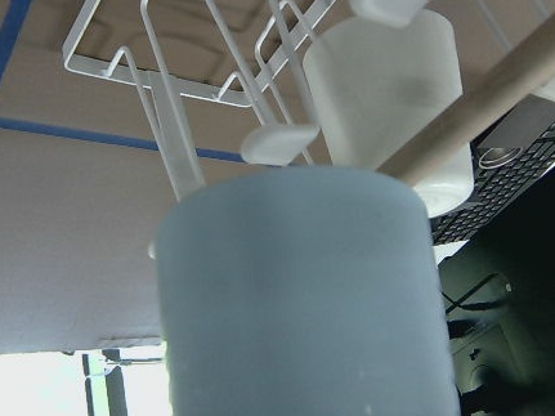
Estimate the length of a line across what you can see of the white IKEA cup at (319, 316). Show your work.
Physical size ≈ 6.4 cm
Endpoints: (164, 333), (442, 304)
Apparent size = √((442 - 164)² + (333 - 304)²) = 280 px
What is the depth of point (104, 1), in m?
0.33
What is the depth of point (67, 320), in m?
0.65
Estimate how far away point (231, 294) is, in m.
0.12
